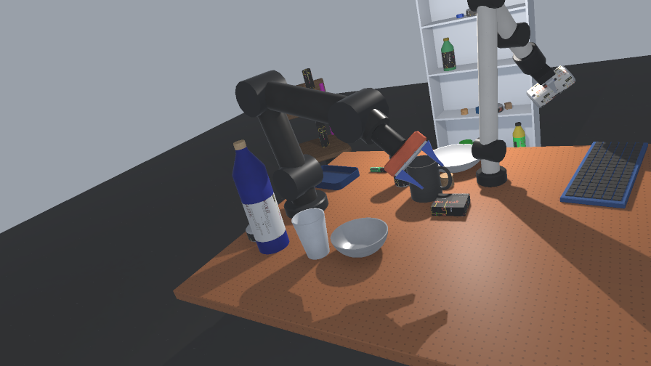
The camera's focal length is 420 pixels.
I want to know how far the spot at 235,163 is from the keyboard located at 606,174. Use metres. No need to be exact. Number only.
=> 0.93
Which has the larger depth value, the tray located at 337,176 or the spot at 440,133?
=> spot at 440,133
I wonder if the keyboard located at 606,174 is further away from the camera than the bowl located at 456,157. True or false?
=> false
how much deeper in the frame is the spot at 235,163 than the spot at 346,298
Use metres. No need to be exact. Number only.
=> 0.17
Quick check: how far is the bowl located at 456,157 from the tray located at 337,176, in metres? No need to be exact. Number only.
=> 0.41
quick check: the mug located at 426,179 or the spot at 463,133 closer to cam?
=> mug located at 426,179
Would you say the spot at 266,242 lies more than 0.9 m from where the camera is? True or false?
=> true
